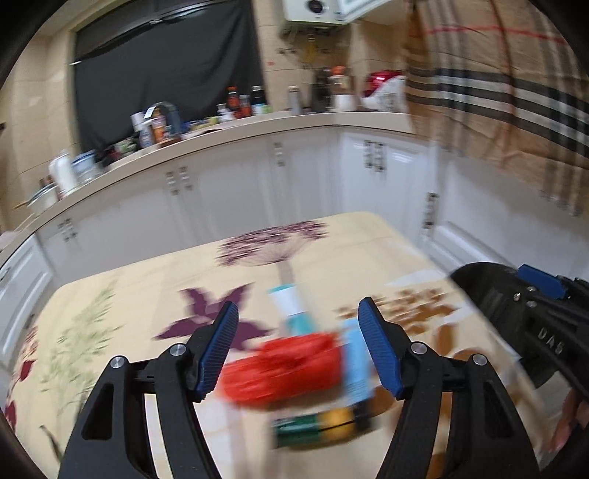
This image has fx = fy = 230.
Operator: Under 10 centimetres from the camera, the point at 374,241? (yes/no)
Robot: No.
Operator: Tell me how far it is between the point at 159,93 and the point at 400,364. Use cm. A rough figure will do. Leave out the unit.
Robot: 180
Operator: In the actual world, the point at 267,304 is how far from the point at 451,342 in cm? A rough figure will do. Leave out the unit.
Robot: 20
